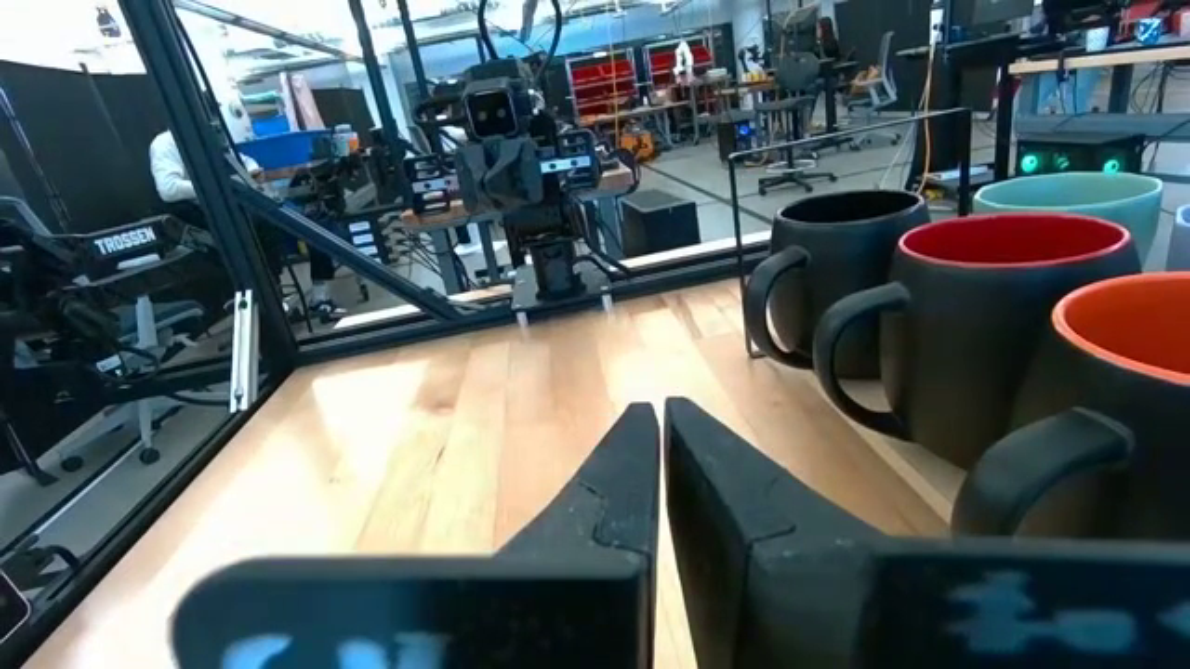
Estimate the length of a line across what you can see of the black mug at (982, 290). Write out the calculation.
Physical size: about 14.5 cm
Edge pixels: (871, 427), (1045, 214)
Size in the image = sqrt((1045 - 871)^2 + (427 - 214)^2) = 275 px
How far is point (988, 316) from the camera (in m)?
0.27
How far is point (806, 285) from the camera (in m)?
0.38
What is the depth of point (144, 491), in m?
0.52
